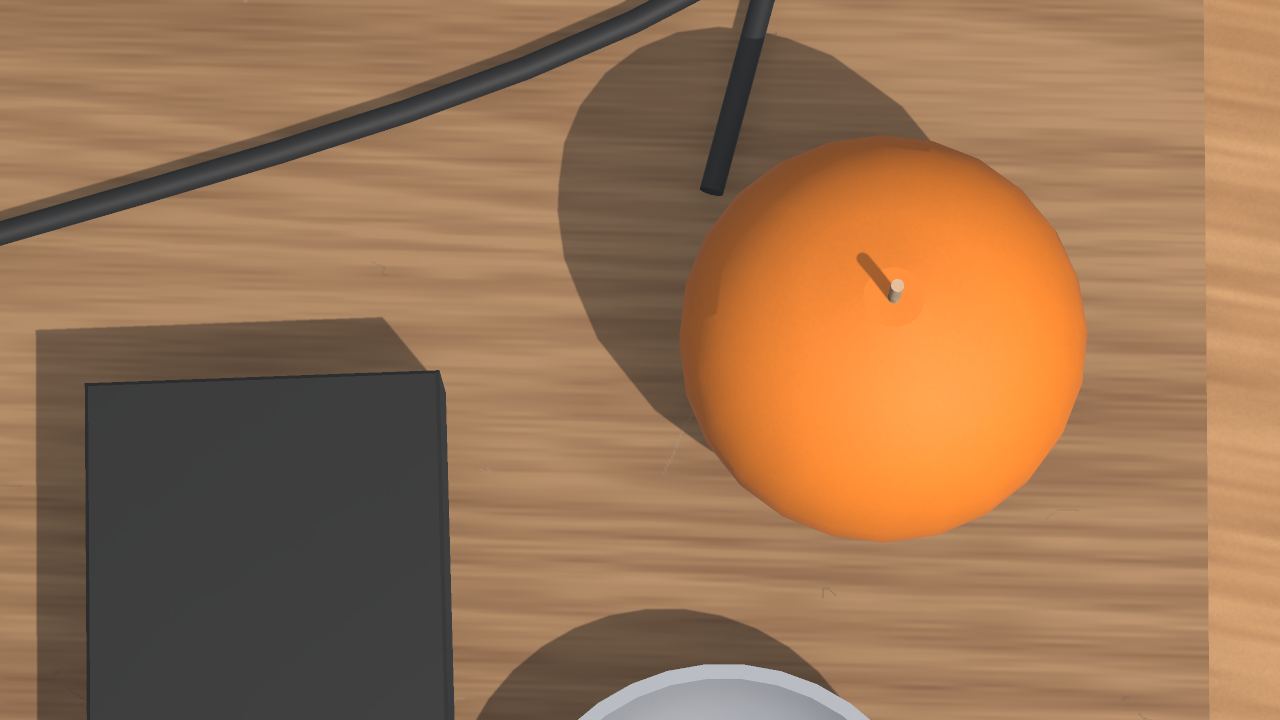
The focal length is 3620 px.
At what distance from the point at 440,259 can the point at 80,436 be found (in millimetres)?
85

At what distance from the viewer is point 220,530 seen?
741 millimetres

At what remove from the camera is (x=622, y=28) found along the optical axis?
0.783 metres

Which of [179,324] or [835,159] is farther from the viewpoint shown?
[179,324]

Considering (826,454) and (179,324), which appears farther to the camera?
(179,324)

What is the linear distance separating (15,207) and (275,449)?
0.285 ft

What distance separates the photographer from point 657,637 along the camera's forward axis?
76.2 cm

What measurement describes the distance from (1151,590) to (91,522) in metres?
0.222

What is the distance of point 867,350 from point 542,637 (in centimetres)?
10.9

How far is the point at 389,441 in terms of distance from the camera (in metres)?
0.744

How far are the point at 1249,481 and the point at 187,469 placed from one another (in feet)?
0.733

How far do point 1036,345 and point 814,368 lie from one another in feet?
0.146

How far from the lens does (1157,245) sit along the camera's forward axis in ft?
2.554

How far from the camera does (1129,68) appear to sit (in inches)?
30.96

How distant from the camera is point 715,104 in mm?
785

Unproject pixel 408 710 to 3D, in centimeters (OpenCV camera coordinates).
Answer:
(-4.7, 7.1, 73.3)

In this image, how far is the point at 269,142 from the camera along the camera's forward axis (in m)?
0.781

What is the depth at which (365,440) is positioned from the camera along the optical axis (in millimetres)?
744

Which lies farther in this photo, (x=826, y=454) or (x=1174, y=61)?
(x=1174, y=61)

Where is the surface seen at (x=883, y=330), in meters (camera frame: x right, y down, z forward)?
(0.047, -0.006, 0.697)

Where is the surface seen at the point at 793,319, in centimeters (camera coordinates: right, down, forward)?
(3.0, -0.8, 70.1)
